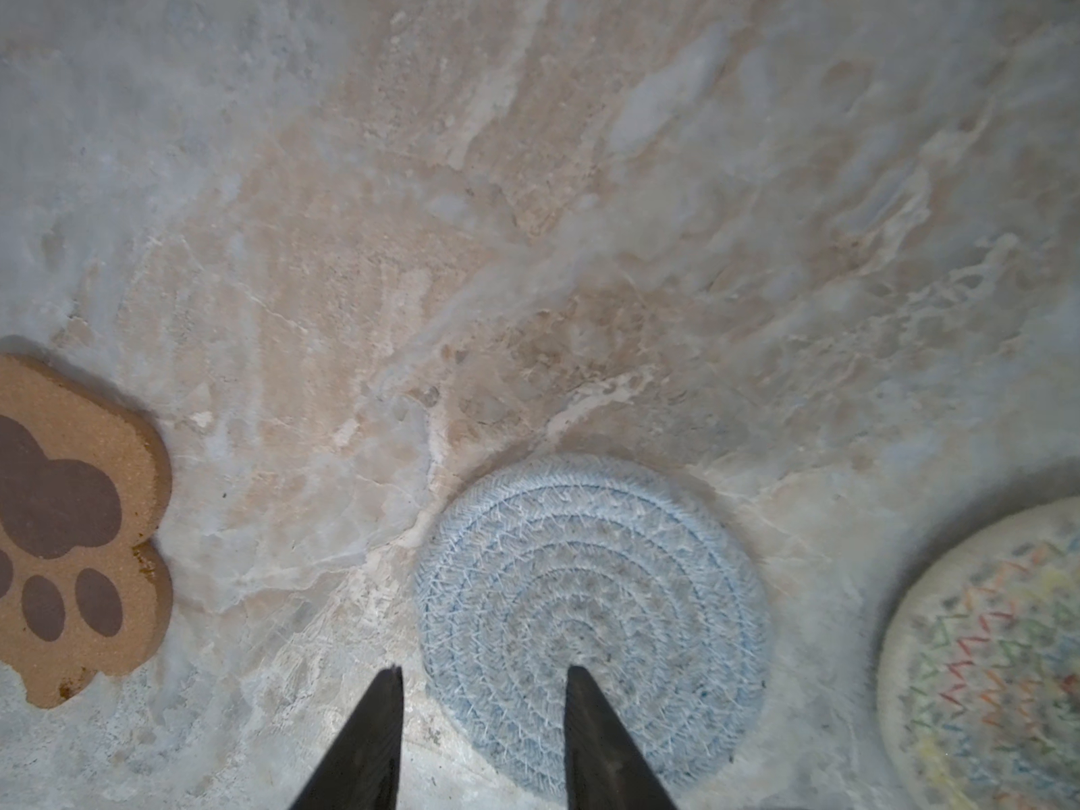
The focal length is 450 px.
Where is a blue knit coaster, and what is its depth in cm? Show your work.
Pixel: (592, 596)
Opposite edges: (418, 634), (768, 617)
Size in pixels = sqrt((768 - 418)^2 + (634 - 617)^2) = 350 px
Actual size: about 11.0 cm
Depth = focal length * actual size / size in pixels = 450 * 11.0 / 350 = 14.1 cm
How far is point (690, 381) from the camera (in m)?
0.138
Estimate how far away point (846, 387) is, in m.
0.130
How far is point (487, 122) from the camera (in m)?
0.142
